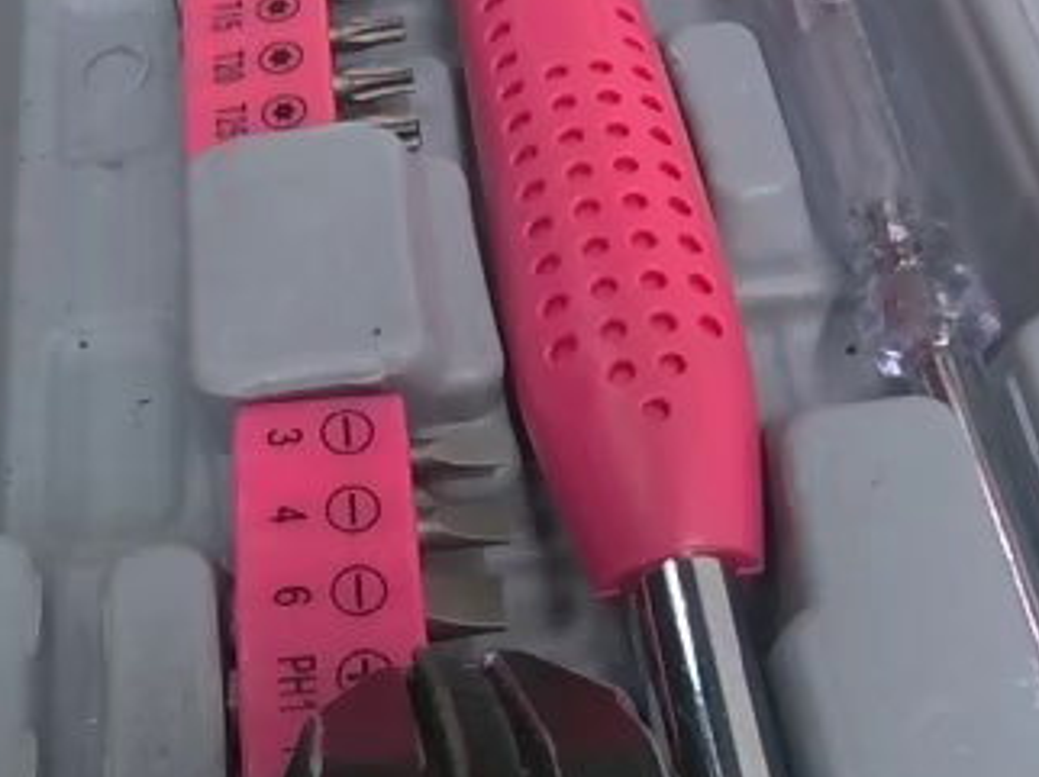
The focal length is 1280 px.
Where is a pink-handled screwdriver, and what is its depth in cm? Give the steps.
Location: (592, 207)
Endpoints: (514, 388), (744, 337)
Size in pixels = sqrt((744 - 514)**2 + (388 - 337)**2) = 236 px
Real size ~ 2.0 cm
Depth = focal length * real size / size in pixels = 1280 * 2.0 / 236 = 10.8 cm
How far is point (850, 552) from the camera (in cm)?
10.0
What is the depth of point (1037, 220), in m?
0.109
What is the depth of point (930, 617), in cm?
9.7
